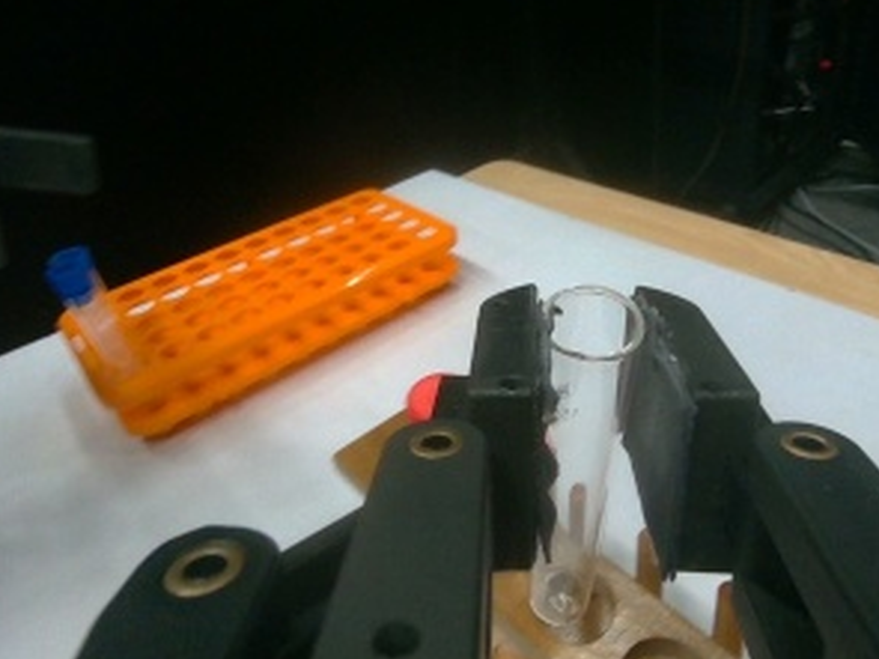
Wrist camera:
Q: What's the physical length of the orange rack? A rough figure will do. Reply in plain English.
A: 237 millimeters end to end.
Q: Which one is less deep in the scene, the blue-capped tube at pixel (x=73, y=272) or the orange rack? Reply in plain English.
A: It's the blue-capped tube.
Q: Give an estimate of the distance between the blue-capped tube at pixel (x=73, y=272) and the orange rack at pixel (x=233, y=314). A rough figure will do. Reply in plain English.
A: Straight line: 95 millimeters.
